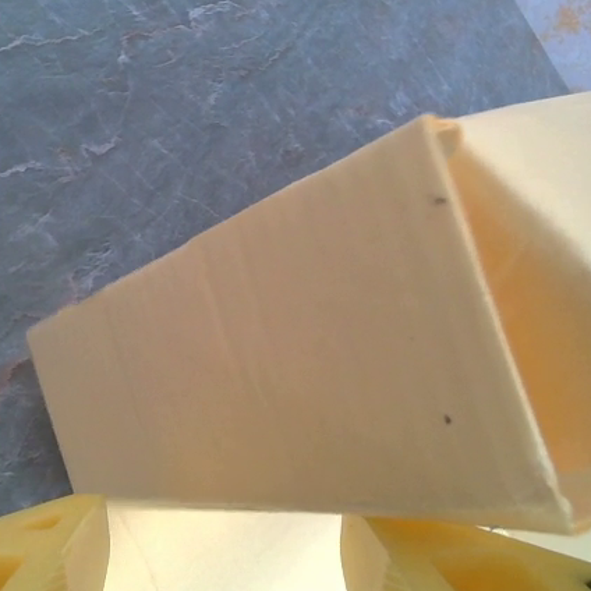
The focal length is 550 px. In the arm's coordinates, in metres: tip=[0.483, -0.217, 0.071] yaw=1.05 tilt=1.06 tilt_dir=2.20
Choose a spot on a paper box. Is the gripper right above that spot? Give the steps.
Paper box: pixel (294, 385)
Where the gripper would land: (224, 519)
Offset right in the image ≈ -0.010 m, ignoring height (the point only appears right of the landing spot because of the viewpoint)
Offset up in the image ≈ 0.014 m
Image right, in the arm's axes = (cos(yaw), sin(yaw)) = (cos(1.05), sin(1.05)) = (0.498, 0.867)
Image up, in the arm's axes = (-sin(yaw), cos(yaw)) = (-0.867, 0.498)
Move = offset right × image right + offset up × image up = -0.010 × (0.498, 0.867) + 0.014 × (-0.867, 0.498) = (-0.017, -0.002) m
Goal = tip + move = (0.483, -0.217) + (-0.017, -0.002) = (0.466, -0.219) m
Length of the move = √((-0.017)² + (-0.002)²) = 0.017 m
Lined up (within 0.02 m)? 0.017 < 0.02, so yes
